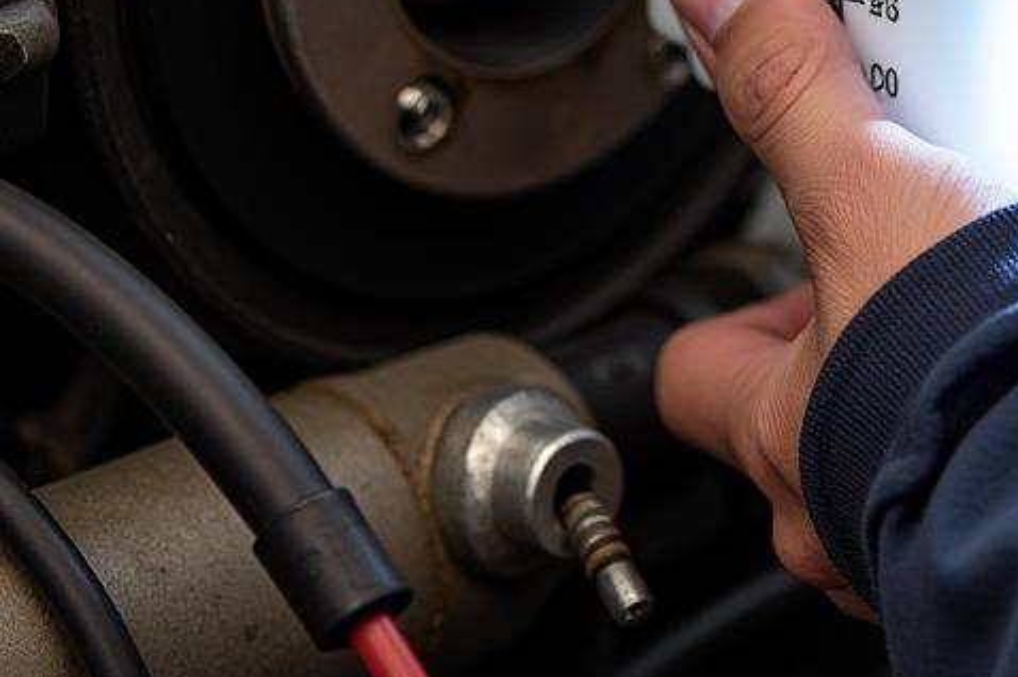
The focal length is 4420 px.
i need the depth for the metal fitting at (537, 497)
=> 73.5 cm.
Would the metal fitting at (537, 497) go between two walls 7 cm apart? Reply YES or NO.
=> YES.
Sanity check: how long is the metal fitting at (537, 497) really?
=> 4.6 cm.
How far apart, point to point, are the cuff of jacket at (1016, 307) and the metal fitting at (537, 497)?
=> 13.7 cm.
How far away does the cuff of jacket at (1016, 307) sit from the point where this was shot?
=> 63.3 cm.
